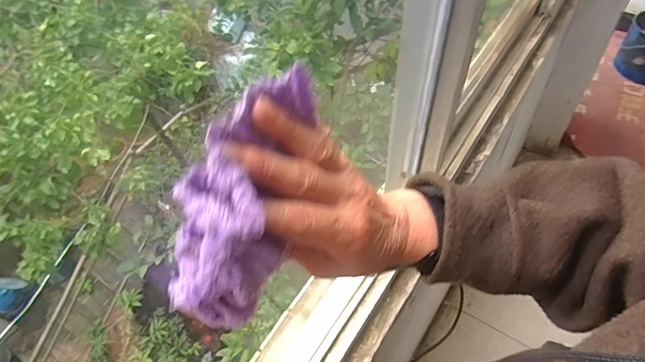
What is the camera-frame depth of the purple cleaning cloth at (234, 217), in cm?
19.4
